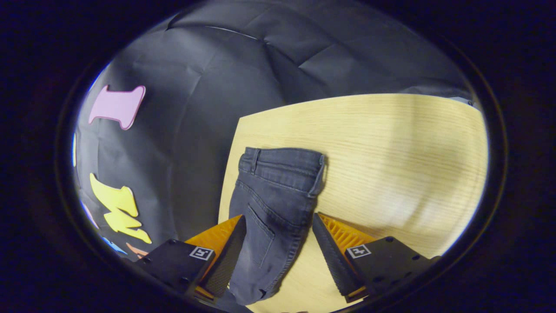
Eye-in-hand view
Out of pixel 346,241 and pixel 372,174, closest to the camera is pixel 346,241.
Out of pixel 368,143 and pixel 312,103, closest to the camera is pixel 368,143.
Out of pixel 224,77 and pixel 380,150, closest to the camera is pixel 380,150.
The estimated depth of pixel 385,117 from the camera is 97 mm.
